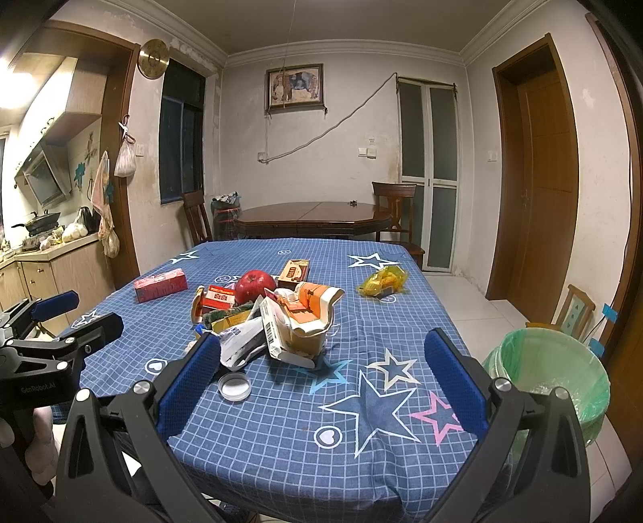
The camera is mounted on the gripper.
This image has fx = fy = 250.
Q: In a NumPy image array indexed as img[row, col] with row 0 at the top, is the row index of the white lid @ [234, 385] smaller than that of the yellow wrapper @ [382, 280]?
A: no
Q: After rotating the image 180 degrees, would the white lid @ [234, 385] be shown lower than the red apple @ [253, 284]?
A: no
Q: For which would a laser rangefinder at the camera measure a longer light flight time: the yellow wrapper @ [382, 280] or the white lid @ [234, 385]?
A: the yellow wrapper
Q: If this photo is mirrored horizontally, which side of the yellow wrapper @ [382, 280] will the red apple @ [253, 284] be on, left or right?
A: right
